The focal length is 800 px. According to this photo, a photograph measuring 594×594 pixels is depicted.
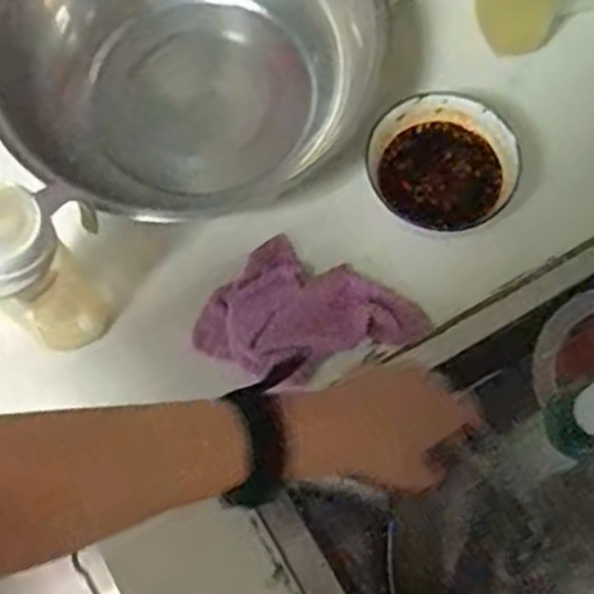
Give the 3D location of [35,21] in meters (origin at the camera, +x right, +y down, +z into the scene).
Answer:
(-0.196, -0.207, 0.640)

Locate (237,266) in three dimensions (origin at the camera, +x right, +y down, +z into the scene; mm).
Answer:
(-45, -23, 629)

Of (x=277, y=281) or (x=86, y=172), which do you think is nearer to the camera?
(x=277, y=281)

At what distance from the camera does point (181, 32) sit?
714 millimetres

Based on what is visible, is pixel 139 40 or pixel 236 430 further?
pixel 139 40

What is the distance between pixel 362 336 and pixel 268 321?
0.071 metres

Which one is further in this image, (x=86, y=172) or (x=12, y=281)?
(x=86, y=172)

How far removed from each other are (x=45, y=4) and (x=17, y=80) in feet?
0.198

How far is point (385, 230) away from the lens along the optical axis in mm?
626

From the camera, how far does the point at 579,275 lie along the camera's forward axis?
62.3 cm

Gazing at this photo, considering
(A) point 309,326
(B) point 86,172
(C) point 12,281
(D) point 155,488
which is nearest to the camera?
(D) point 155,488

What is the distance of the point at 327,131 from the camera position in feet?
2.068

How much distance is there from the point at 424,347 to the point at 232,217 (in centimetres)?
18.1

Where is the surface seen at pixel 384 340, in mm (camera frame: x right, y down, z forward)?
(66, 33, 602)

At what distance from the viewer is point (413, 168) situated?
2.039ft

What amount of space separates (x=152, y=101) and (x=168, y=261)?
14.0 cm

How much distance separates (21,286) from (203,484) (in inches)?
6.87

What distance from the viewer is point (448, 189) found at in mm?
618

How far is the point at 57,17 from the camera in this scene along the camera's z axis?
25.37 inches

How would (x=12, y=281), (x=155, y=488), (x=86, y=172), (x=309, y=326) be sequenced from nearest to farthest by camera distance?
(x=155, y=488), (x=12, y=281), (x=309, y=326), (x=86, y=172)

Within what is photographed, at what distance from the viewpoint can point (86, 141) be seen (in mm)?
671

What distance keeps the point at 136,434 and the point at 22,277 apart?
5.67 inches

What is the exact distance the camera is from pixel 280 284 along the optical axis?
1.943ft
